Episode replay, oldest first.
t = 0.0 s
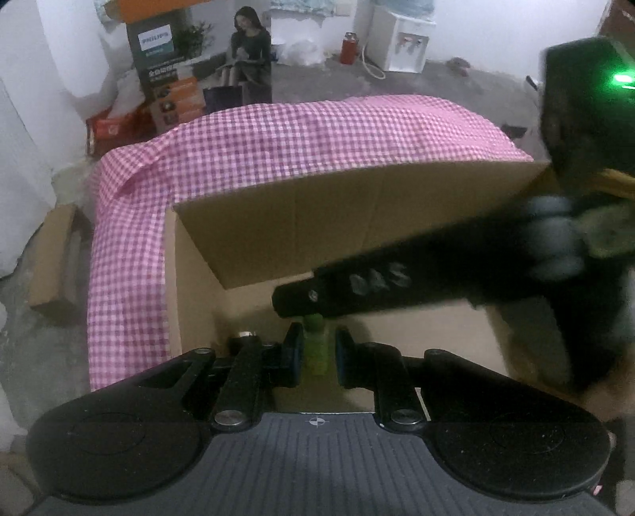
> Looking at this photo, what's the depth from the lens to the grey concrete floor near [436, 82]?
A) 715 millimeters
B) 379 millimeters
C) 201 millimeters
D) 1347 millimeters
D) 1347 millimeters
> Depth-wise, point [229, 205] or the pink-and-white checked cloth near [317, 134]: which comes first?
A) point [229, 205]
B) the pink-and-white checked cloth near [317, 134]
A) point [229, 205]
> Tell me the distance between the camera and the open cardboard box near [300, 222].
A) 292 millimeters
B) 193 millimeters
B) 193 millimeters
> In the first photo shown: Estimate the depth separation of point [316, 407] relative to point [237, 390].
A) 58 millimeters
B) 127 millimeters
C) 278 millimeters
B) 127 millimeters
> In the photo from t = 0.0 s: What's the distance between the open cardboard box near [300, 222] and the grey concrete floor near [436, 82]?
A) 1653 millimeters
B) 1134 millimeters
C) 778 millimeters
A) 1653 millimeters
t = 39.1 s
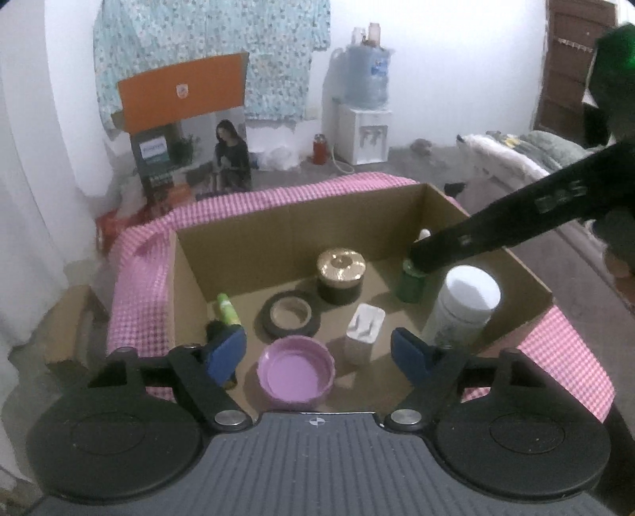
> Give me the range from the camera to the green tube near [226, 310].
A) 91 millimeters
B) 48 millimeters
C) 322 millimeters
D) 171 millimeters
C) 322 millimeters
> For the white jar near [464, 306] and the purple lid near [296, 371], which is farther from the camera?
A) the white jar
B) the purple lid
B) the purple lid
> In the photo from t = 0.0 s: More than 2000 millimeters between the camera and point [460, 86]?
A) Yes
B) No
B) No
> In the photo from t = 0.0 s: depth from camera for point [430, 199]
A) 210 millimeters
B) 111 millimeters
A) 210 millimeters
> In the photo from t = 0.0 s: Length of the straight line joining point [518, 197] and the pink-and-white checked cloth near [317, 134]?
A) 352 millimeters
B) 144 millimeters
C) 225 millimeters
C) 225 millimeters
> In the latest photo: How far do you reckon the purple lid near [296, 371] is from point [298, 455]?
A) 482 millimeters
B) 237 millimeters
B) 237 millimeters
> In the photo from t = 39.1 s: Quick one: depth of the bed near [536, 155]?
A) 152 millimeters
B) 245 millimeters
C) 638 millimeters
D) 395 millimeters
C) 638 millimeters
